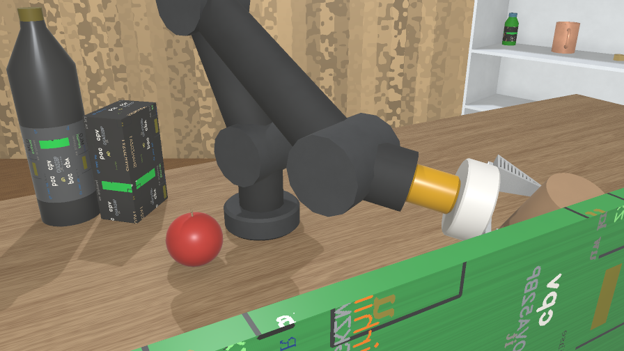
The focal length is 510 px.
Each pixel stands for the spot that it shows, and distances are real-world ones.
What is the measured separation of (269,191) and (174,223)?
5.66 inches

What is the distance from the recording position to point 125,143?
73.2 centimetres

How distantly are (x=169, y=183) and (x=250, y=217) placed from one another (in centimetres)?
26.2

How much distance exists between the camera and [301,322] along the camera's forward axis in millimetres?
272

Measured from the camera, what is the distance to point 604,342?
46.4 cm

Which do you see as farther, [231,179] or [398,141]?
[231,179]

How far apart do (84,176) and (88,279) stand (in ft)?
0.616

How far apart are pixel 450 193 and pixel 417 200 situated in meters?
0.034

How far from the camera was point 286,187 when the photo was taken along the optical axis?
2.960 feet

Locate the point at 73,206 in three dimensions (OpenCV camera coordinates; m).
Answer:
(-0.357, 0.046, 0.768)

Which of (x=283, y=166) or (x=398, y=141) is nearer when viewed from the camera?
(x=398, y=141)

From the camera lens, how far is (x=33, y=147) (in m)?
0.727

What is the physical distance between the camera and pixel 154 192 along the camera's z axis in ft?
2.695

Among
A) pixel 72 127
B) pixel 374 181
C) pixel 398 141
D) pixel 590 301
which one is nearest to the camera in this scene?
pixel 590 301

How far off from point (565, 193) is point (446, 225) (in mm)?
117

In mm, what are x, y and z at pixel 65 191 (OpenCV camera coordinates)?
(-362, 23, 755)

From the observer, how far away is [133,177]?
0.759 m

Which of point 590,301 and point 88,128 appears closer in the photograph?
point 590,301

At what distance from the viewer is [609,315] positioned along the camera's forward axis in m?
0.450

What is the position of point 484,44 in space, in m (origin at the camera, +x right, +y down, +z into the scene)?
(0.653, -0.497, 1.942)

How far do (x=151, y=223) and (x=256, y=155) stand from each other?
22.6cm

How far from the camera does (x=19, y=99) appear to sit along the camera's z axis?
0.701m

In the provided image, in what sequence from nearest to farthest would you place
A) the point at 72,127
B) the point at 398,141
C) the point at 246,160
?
the point at 398,141 → the point at 246,160 → the point at 72,127
